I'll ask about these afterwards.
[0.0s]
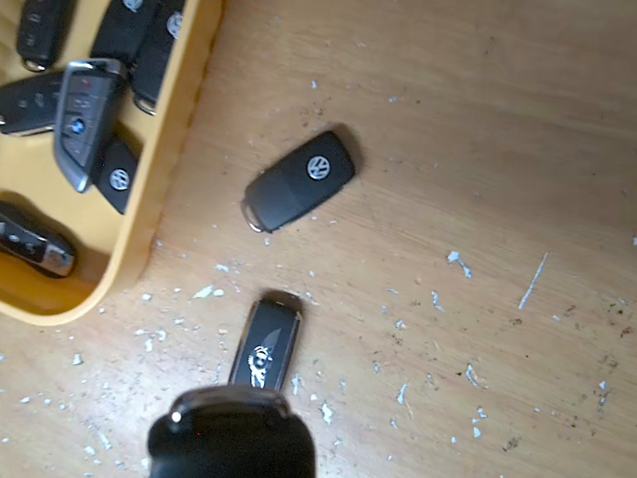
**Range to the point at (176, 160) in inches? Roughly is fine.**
11 inches

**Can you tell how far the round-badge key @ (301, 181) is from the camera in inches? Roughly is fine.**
10 inches

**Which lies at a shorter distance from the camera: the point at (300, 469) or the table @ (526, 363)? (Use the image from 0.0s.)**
the point at (300, 469)

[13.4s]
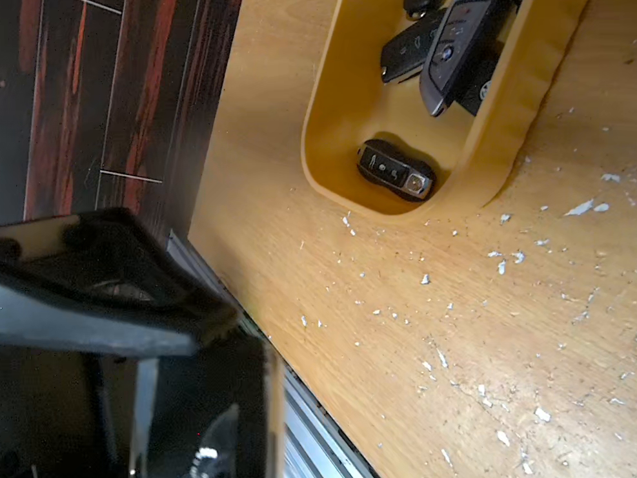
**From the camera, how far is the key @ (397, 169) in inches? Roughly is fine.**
15 inches

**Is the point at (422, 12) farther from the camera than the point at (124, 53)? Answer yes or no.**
no

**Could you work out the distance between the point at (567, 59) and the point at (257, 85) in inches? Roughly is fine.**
15 inches

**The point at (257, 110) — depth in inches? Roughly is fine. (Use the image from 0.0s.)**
11 inches

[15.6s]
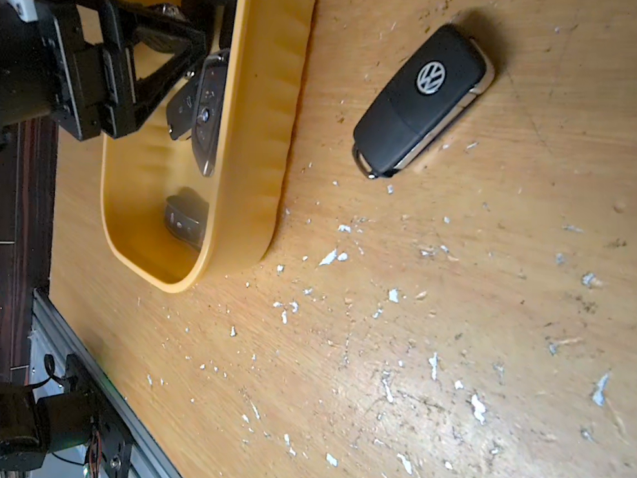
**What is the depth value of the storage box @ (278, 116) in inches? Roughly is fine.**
11 inches

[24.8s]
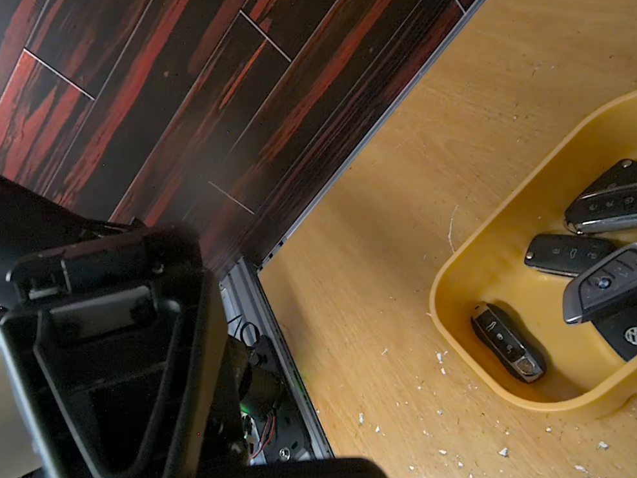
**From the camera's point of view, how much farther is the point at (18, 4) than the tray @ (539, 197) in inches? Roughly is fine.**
3 inches

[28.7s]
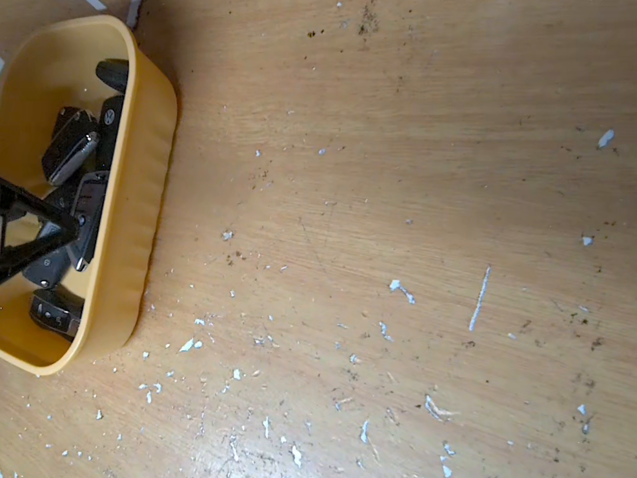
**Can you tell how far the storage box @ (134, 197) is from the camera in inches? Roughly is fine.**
11 inches

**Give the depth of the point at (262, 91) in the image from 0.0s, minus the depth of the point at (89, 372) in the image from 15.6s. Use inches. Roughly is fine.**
-9 inches

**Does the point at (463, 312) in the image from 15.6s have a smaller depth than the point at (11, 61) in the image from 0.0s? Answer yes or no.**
yes

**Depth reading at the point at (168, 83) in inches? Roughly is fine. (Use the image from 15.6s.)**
11 inches

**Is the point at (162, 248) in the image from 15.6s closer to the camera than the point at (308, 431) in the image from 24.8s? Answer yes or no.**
yes

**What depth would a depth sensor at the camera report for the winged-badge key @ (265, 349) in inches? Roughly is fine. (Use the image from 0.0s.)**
10 inches

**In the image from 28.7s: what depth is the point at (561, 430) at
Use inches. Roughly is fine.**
9 inches

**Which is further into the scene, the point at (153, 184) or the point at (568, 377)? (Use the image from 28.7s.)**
the point at (153, 184)

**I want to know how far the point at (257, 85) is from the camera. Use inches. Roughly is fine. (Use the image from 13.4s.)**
23 inches

